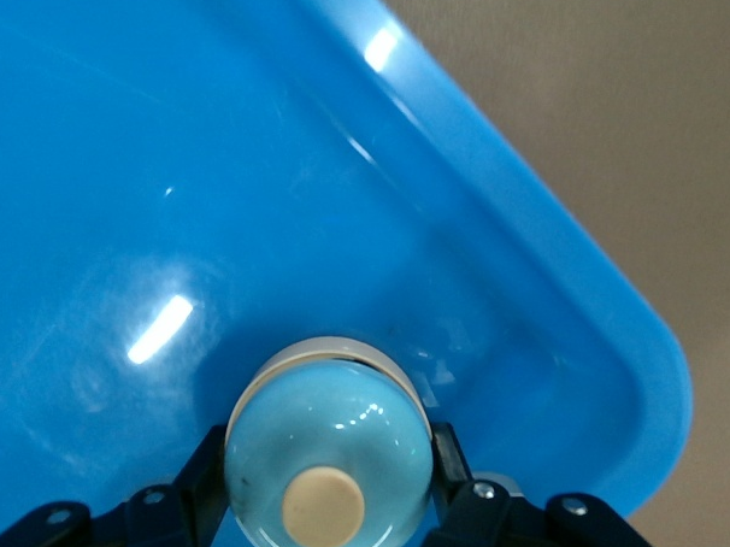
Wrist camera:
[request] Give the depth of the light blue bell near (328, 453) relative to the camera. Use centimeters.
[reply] Close to 12.0 centimeters.
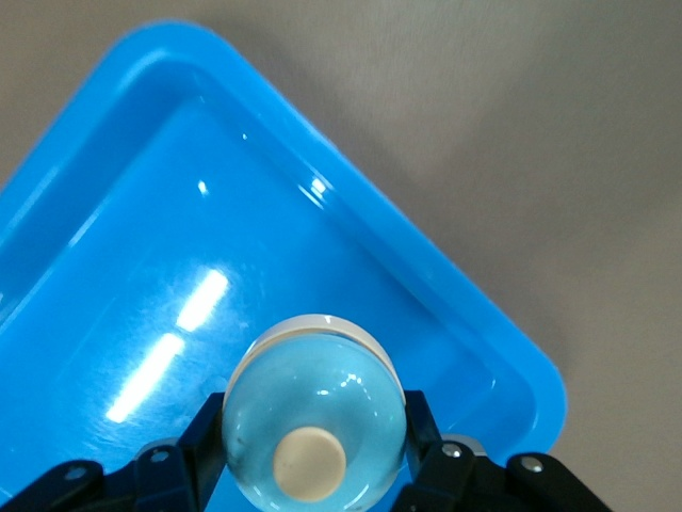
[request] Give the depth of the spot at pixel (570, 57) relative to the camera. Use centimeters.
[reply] Close to 19.2 centimeters.
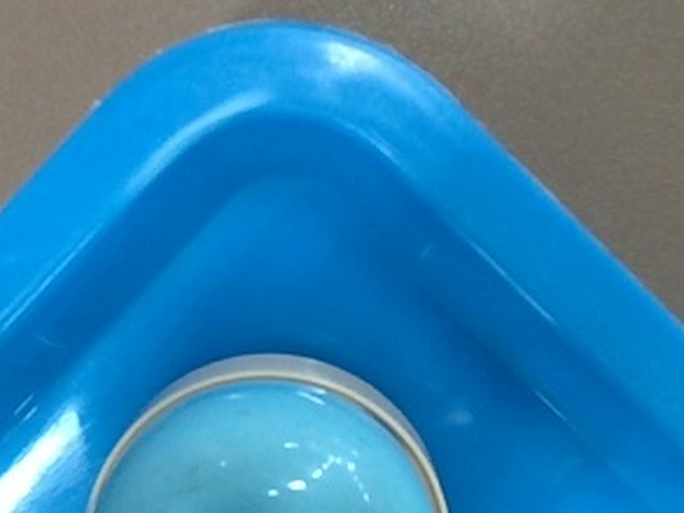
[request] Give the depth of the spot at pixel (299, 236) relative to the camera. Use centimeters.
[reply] Close to 16.3 centimeters.
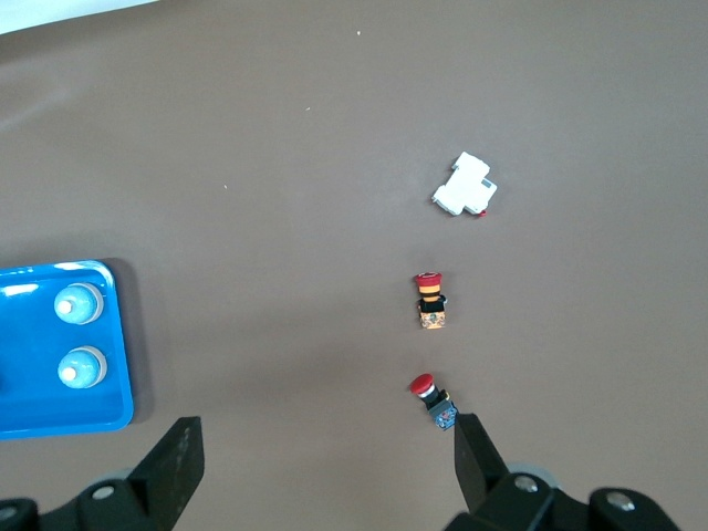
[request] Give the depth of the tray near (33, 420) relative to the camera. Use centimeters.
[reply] Close to 68.3 centimeters.
